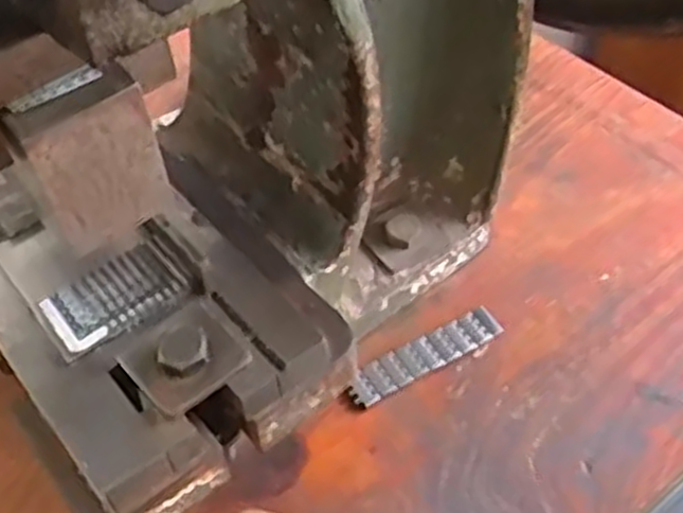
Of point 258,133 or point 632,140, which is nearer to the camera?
point 258,133

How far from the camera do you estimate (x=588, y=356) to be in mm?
436

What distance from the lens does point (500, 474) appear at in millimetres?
395

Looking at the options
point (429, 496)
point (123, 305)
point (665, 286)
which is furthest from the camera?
point (665, 286)

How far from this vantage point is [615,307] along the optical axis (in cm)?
45.6

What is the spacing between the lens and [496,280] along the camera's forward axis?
1.549 feet

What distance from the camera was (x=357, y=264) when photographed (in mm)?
452

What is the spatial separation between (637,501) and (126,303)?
0.803 ft

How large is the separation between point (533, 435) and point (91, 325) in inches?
8.43

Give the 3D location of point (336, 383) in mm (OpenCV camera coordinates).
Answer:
(-2, 53, 351)

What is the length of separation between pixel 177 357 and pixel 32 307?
7.2 centimetres

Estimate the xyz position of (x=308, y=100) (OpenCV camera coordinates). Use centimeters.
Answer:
(-1.4, -6.8, 36.5)

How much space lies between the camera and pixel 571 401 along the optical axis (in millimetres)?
419

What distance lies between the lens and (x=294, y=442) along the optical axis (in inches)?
16.09

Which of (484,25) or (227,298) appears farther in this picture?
(484,25)

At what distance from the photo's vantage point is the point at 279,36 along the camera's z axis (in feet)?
1.17

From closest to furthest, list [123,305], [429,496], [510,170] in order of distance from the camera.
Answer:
[123,305] → [429,496] → [510,170]

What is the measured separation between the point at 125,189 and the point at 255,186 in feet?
0.40

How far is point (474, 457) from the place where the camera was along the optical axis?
1.315 feet

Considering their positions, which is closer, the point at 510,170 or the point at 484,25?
the point at 484,25

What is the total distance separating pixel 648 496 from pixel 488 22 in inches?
9.29

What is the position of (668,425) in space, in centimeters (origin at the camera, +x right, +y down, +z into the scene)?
(15.8, 8.1, 40.8)

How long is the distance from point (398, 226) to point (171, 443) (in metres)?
0.20
